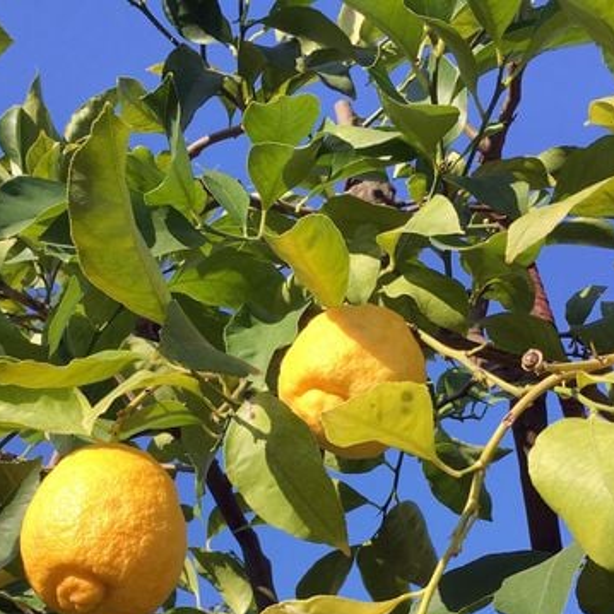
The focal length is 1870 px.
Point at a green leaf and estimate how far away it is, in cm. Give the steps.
Pixel: (112, 223)
Edges: (91, 129), (137, 313)
Span in pixels = sqrt((137 - 91)**2 + (313 - 129)**2) = 190 px
Real span ~ 8.4 cm
Depth = focal length * real span / span in pixels = 1870 * 8.4 / 190 = 82.7 cm
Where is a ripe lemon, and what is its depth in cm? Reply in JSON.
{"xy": [105, 536], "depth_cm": 81.6}
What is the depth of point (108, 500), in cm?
82.2
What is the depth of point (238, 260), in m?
0.981
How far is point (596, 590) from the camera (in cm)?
89.3
